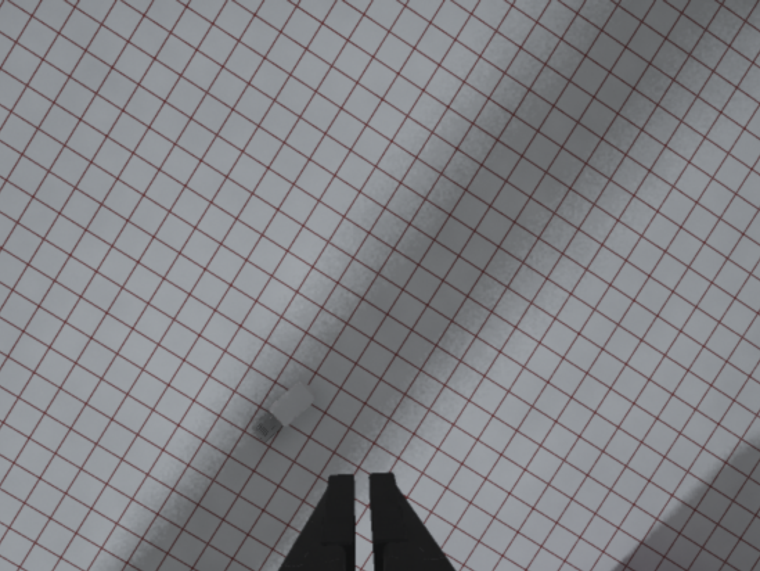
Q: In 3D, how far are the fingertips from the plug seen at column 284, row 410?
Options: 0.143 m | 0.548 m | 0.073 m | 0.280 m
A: 0.143 m
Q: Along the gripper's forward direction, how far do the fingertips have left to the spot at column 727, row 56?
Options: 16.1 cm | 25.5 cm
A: 16.1 cm
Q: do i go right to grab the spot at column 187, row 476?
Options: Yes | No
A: No
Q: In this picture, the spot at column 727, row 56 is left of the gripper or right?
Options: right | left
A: right
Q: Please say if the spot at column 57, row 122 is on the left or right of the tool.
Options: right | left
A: left
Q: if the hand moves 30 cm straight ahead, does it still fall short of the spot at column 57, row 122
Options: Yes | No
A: No
